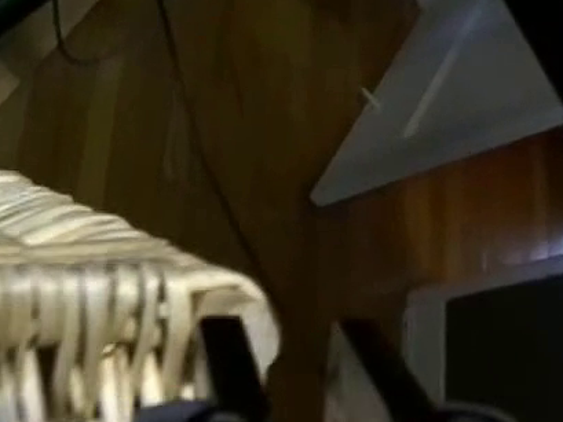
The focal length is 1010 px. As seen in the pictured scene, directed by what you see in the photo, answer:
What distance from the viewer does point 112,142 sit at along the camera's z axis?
203.2cm

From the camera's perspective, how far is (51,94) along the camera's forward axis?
196.1cm

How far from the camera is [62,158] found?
6.341ft

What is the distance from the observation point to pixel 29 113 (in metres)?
1.91

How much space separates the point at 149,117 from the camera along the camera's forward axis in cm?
212.2

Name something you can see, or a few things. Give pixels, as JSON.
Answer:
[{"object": "black pole", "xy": [544, 14]}]

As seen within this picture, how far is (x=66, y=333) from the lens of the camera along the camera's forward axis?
0.15 m

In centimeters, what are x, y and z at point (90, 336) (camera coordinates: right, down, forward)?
(-3.0, 2.0, 15.4)

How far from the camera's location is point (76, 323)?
0.15 meters

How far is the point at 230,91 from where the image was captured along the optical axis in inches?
91.52

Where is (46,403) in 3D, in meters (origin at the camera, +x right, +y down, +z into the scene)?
(-0.037, 0.030, 0.155)
